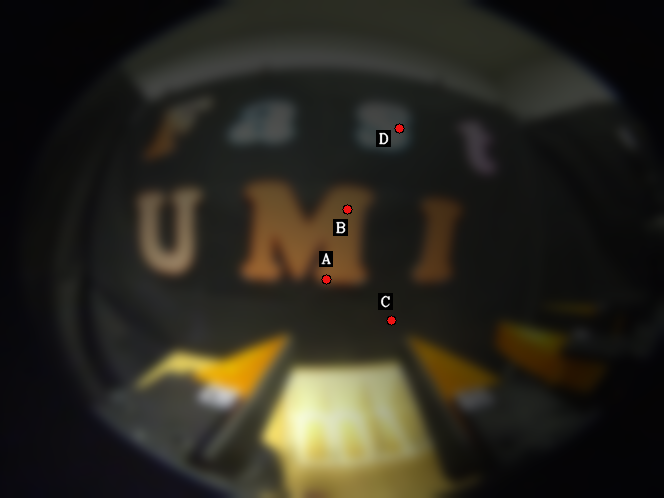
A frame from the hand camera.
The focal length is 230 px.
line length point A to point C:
0.284 metres
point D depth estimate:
0.634 metres
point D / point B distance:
0.390 metres
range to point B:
0.643 metres
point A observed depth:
0.656 metres
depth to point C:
0.703 metres
